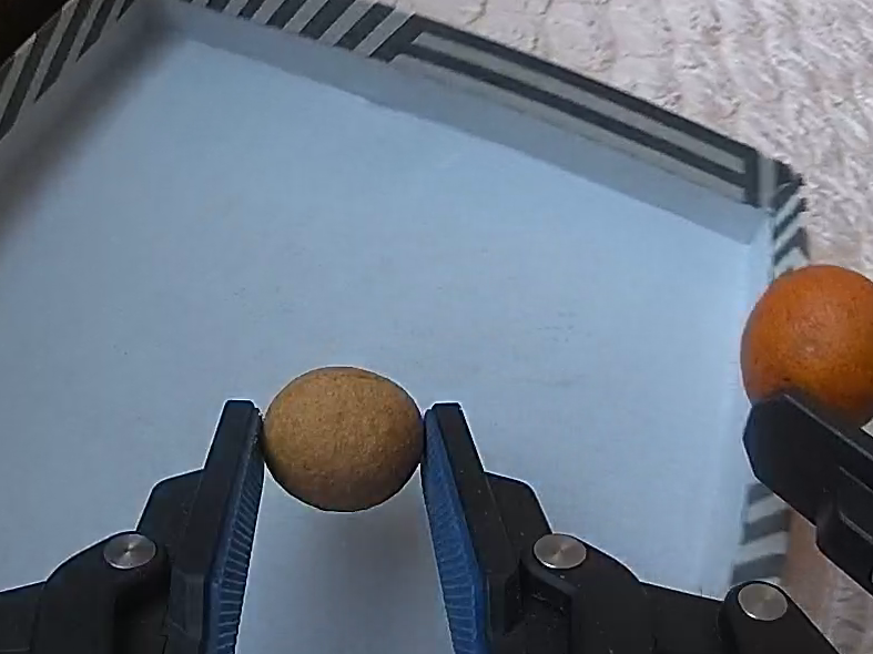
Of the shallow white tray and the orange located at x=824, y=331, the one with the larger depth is the shallow white tray.
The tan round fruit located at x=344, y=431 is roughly 2.7 cm across.
